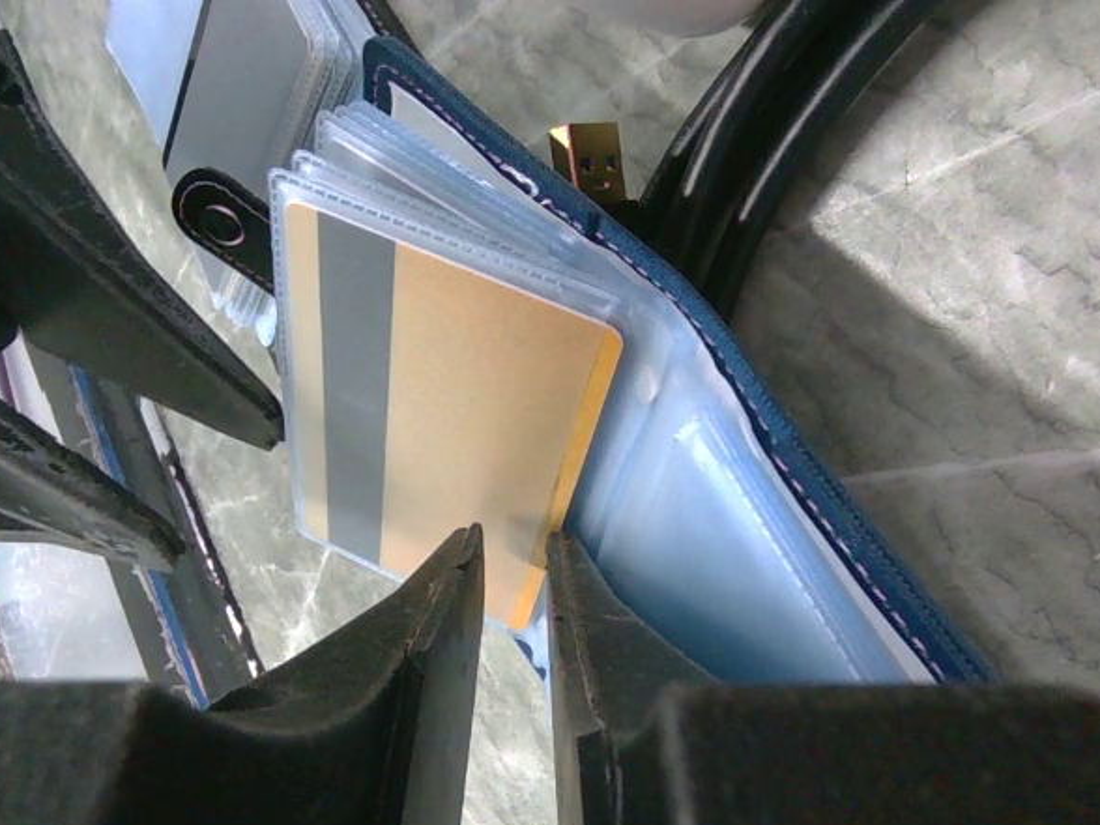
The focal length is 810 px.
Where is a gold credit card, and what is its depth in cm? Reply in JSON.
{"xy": [449, 373], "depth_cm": 13.0}
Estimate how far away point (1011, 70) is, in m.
0.098
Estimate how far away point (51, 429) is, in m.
0.440
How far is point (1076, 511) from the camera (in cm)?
10.1
